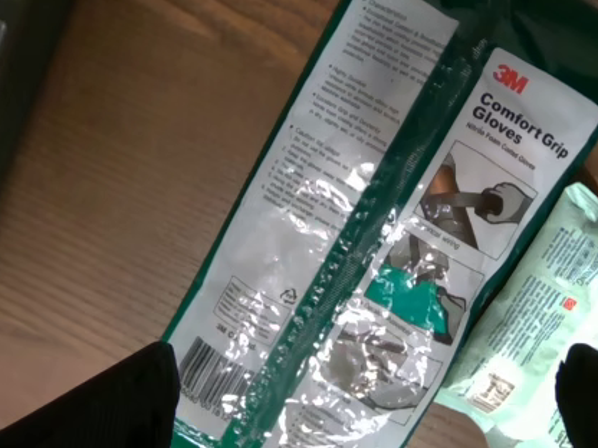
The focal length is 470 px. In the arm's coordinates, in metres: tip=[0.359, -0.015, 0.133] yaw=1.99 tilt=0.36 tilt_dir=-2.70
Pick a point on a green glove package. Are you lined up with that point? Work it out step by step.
Green glove package: at (470, 73)
Spot straight below the gripper: (365, 249)
Error right in the picture ≈ 0.046 m
Error up in the picture ≈ 0.082 m
Picture right, in the arm's axes = (cos(yaw), sin(yaw)) = (cos(1.99), sin(1.99)) = (-0.407, 0.913)
Picture up, in the arm's axes = (-sin(yaw), cos(yaw)) = (-0.913, -0.407)
Move = error right × picture right + error up × picture up = 0.046 × (-0.407, 0.913) + 0.082 × (-0.913, -0.407) = (-0.094, 0.009) m
Target = tip + move = (0.359, -0.015) + (-0.094, 0.009) = (0.265, -0.006) m
Length of the move = √((-0.094)² + 0.009²) = 0.094 m
Lined up (within 0.02 m)? 0.094 ≥ 0.02, so no
